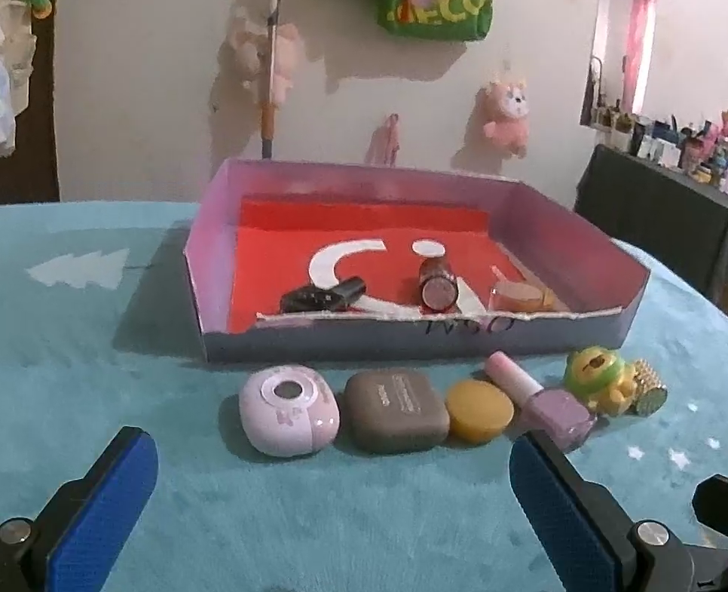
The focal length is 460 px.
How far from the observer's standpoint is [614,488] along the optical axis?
0.671ft

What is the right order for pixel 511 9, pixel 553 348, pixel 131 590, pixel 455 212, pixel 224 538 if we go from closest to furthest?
pixel 131 590 → pixel 224 538 → pixel 553 348 → pixel 455 212 → pixel 511 9

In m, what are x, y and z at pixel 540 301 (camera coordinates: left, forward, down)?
(-0.136, 0.339, 0.004)

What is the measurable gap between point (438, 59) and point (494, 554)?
1.40 metres

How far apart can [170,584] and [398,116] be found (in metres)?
1.37

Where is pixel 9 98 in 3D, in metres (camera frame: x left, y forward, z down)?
(0.730, 0.697, -0.422)

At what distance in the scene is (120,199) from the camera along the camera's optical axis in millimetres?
1321

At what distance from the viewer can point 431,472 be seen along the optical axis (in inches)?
8.25

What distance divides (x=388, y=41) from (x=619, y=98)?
0.89 m

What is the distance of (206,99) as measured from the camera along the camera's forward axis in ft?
4.04

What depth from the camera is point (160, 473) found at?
183mm

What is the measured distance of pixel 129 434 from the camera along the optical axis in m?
0.10

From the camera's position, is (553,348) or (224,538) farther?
(553,348)

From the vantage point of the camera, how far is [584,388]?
249 mm

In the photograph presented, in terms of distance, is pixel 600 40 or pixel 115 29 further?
pixel 600 40

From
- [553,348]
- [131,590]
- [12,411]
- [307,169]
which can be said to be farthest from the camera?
[307,169]

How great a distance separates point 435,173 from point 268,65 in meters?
0.88

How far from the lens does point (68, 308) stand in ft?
0.93

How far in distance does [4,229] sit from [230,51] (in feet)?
3.29

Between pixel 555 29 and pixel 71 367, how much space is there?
1624 millimetres

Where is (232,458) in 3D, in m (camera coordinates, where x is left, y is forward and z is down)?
(0.060, 0.200, 0.075)

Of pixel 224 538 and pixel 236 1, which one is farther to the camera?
pixel 236 1

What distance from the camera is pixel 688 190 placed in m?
1.07
